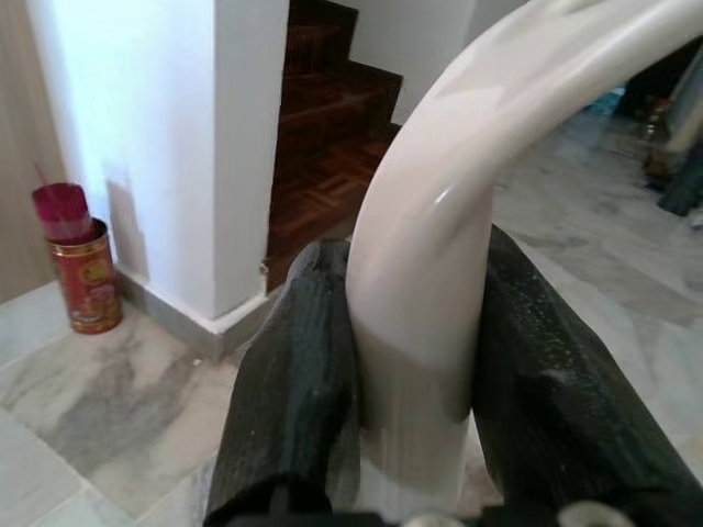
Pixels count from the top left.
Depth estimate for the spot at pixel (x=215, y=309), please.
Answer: 88.9 cm.
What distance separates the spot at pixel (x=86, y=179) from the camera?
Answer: 93.5 cm.
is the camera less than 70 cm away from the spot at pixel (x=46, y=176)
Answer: No.
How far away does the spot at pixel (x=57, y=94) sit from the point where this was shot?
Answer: 86.2 cm.
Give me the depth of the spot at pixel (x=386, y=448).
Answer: 7.8 cm.
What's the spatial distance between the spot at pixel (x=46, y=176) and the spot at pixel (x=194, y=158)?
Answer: 42.2 cm.
